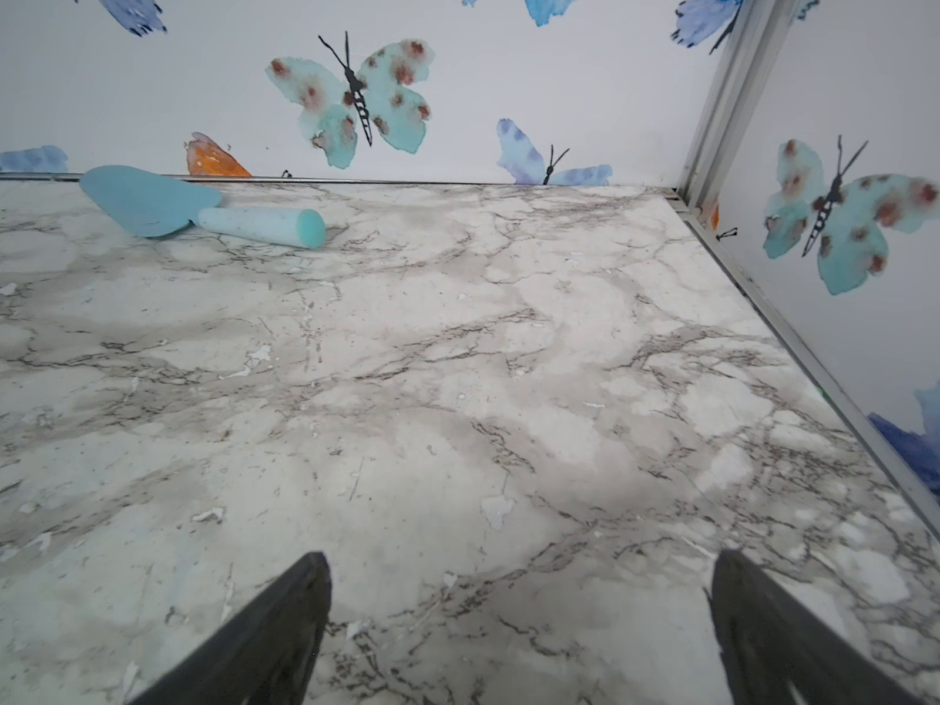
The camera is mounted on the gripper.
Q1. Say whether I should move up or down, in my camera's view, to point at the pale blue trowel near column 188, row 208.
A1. Up.

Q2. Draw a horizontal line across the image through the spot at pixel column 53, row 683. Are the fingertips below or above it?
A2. Above.

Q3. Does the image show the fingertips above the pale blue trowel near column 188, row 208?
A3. No.

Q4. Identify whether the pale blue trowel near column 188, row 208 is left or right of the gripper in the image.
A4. Left.

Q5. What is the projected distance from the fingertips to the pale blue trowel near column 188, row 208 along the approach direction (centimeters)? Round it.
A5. Approximately 26 centimetres.

